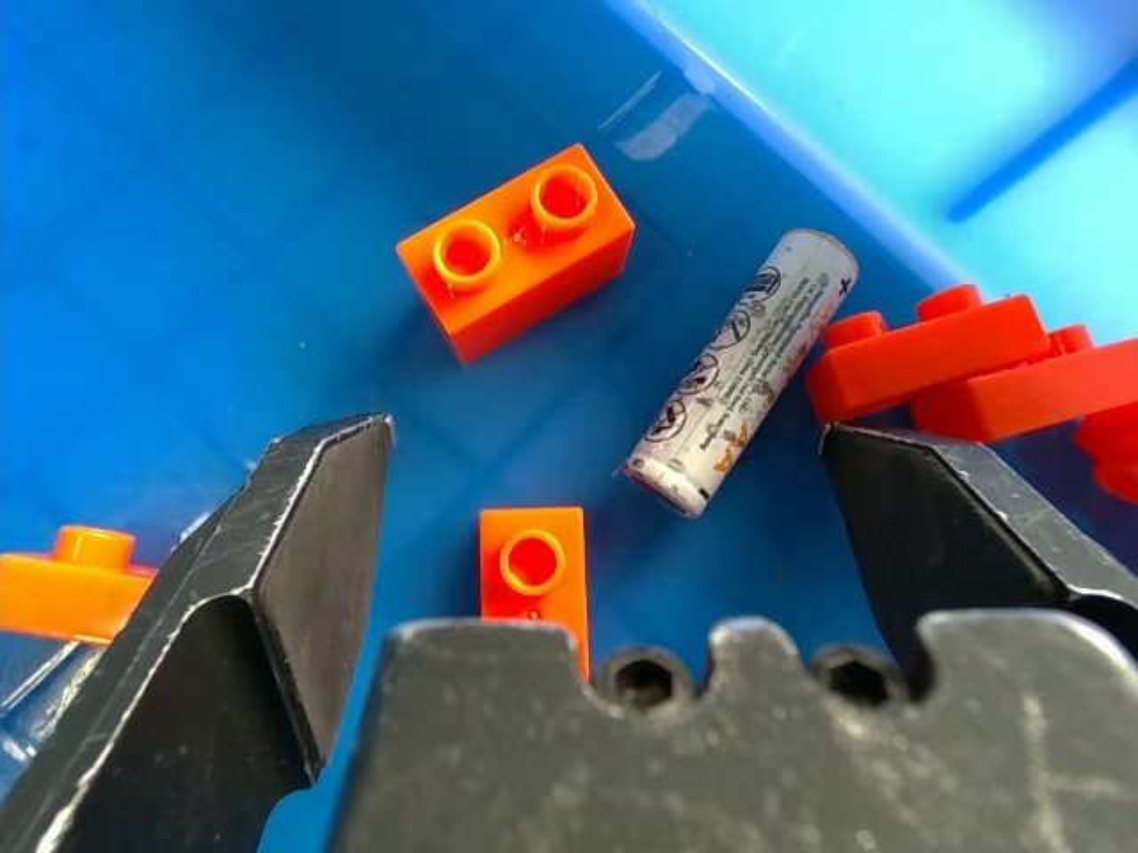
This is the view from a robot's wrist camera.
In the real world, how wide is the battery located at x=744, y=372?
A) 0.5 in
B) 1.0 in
A
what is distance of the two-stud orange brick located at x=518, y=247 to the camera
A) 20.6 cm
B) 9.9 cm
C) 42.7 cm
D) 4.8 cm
B
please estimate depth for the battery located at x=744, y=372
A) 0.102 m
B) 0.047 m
A
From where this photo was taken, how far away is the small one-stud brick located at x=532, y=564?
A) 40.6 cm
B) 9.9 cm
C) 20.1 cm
B
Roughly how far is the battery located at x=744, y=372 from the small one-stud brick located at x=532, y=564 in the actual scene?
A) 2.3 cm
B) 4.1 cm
B
